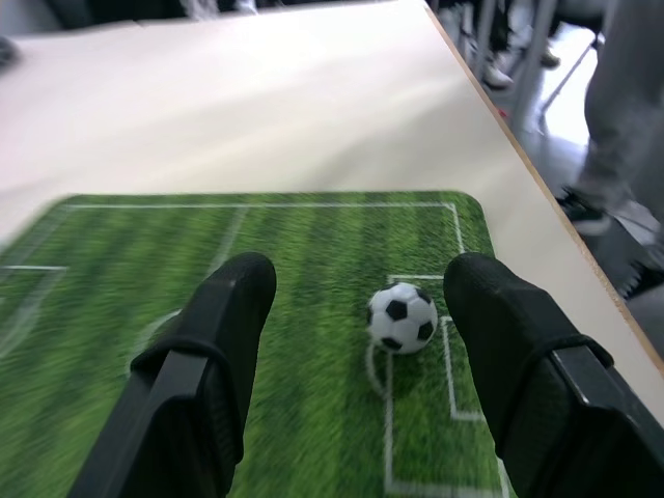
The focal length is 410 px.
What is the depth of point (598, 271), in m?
0.164
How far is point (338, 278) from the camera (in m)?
0.179
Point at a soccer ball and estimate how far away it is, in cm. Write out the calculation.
Location: (402, 315)
Edge pixels: (402, 282), (402, 353)
Size in the image = 353 - 282 = 71 px
Real size ≈ 2.4 cm
Distance from the camera = focal length * real size / size in the image = 410 * 2.4 / 71 = 13.9 cm
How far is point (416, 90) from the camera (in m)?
0.339
